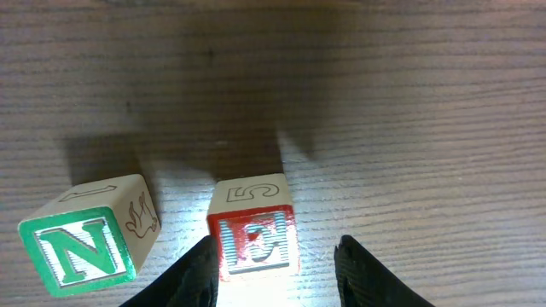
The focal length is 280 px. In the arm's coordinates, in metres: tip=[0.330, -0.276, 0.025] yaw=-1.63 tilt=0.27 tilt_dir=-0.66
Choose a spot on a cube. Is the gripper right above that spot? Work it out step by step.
Cube: at (90, 234)
Where the gripper would land: (270, 247)
Gap right in the picture: about -0.060 m
Gap up in the picture: about 0.007 m
Picture right, in the arm's axes = (cos(yaw), sin(yaw)) = (cos(-1.63), sin(-1.63)) = (-0.059, -0.998)
Picture up, in the arm's axes = (-sin(yaw), cos(yaw)) = (0.998, -0.059)
Move = gap right * picture right + gap up * picture up = -0.060 * (-0.059, -0.998) + 0.007 * (0.998, -0.059) = (0.011, 0.059) m
Goal = tip + move = (0.330, -0.276) + (0.011, 0.059) = (0.341, -0.217) m
Length of the move = sqrt(0.011^2 + 0.059^2) = 0.060 m
Lined up (within 0.02 m)? 0.060 >= 0.02, so no
